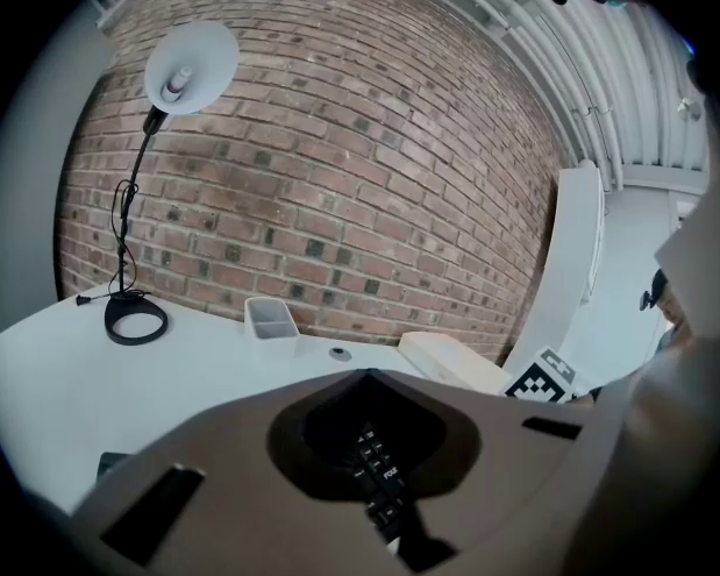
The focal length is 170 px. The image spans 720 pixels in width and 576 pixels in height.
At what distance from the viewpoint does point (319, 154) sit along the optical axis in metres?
0.349

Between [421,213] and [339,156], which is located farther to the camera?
[421,213]

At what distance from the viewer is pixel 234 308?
1.292ft

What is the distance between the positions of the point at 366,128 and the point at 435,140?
0.220 metres

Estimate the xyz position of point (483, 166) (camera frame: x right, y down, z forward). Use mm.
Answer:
(445, -440, 477)

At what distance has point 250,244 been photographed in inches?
14.47

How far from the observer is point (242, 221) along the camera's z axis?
0.347 meters

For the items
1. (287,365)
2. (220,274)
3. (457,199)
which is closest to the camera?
(287,365)

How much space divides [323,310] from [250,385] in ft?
0.850

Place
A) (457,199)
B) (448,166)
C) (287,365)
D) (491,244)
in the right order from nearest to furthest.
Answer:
(287,365), (448,166), (457,199), (491,244)

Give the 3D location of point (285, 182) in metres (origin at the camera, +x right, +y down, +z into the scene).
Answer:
(-0.172, -0.242, 0.349)

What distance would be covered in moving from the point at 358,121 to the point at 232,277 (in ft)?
1.649

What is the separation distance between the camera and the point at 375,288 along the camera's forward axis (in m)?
0.490

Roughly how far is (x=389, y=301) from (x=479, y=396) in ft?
1.494

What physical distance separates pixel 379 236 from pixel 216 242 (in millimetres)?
405

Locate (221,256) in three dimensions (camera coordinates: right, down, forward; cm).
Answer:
(-32.9, -7.3, 35.3)

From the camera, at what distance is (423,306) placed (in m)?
0.560

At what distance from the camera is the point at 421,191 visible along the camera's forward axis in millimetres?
444

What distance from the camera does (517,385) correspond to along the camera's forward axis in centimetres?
14.5

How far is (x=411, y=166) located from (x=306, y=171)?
0.920ft

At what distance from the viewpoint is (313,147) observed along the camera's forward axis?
0.340 metres

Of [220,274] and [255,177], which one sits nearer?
[255,177]
